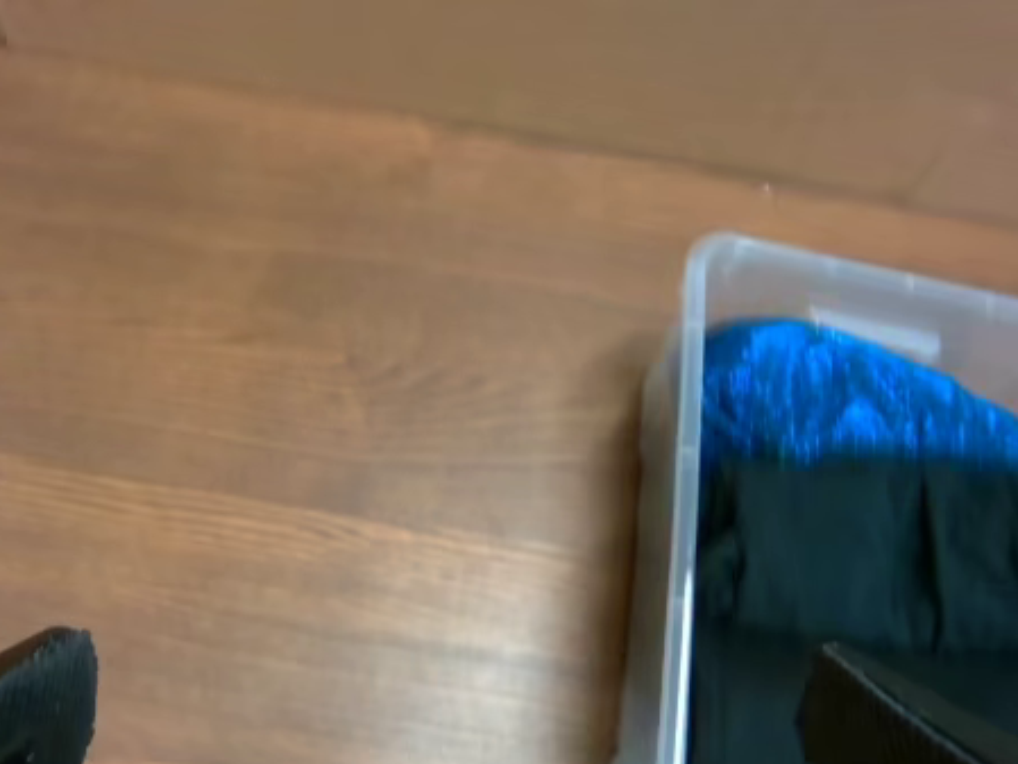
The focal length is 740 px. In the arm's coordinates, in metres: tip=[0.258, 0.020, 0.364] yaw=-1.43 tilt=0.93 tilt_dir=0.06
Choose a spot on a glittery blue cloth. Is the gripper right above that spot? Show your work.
Glittery blue cloth: pixel (817, 397)
Where the gripper would land: (367, 756)
Gap right in the image ~ 0.242 m
Gap up in the image ~ 0.185 m
Image right, in the arm's axes = (cos(yaw), sin(yaw)) = (cos(-1.43), sin(-1.43)) = (0.140, -0.990)
Image up, in the arm's axes = (-sin(yaw), cos(yaw)) = (0.990, 0.140)
Move = gap right * image right + gap up * image up = 0.242 * (0.140, -0.990) + 0.185 * (0.990, 0.140) = (0.217, -0.214) m
New position = tip + move = (0.258, 0.020) + (0.217, -0.214) = (0.475, -0.194) m
Distance to move = sqrt(0.217**2 + (-0.214)**2) = 0.305 m
Lined up (within 0.02 m)? 0.305 >= 0.02, so no
